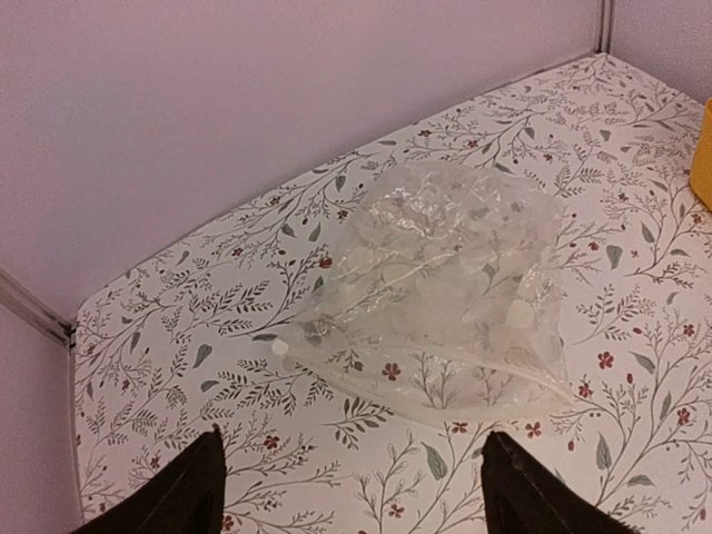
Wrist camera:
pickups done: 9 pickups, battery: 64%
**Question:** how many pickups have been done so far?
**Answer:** 9 pickups have been done so far.

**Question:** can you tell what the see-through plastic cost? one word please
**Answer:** unknown

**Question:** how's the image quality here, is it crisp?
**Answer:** not really, it's a bit soft and grainy, though you can still make things out.

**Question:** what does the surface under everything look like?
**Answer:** it's a white surface with a pattern of leafy vines and little red flowers.

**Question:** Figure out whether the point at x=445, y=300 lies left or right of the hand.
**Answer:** Right

